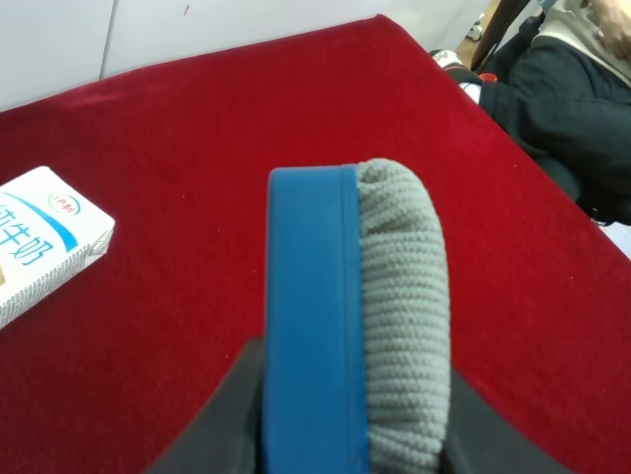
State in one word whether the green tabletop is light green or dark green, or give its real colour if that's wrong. Red
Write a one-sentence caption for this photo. A gripper holds a blue and grey block above a red surface, with a milk carton to the left and a seated person in the background.
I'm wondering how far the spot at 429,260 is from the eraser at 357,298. Roughly 0.5 inches in a straight line.
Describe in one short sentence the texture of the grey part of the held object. It is a ribbed fabric with raised, cord-like ridges.
